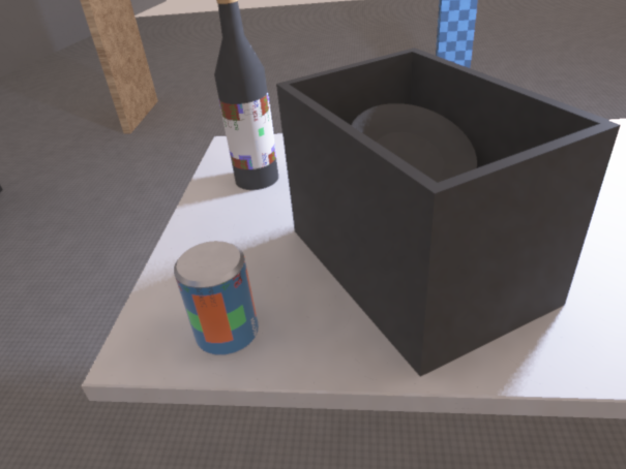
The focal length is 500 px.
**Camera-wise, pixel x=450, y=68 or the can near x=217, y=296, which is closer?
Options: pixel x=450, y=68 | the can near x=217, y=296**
the can near x=217, y=296

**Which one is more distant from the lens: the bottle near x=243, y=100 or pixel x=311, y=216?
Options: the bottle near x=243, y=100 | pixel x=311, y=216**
the bottle near x=243, y=100

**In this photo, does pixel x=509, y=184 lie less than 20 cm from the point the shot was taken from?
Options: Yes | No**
No

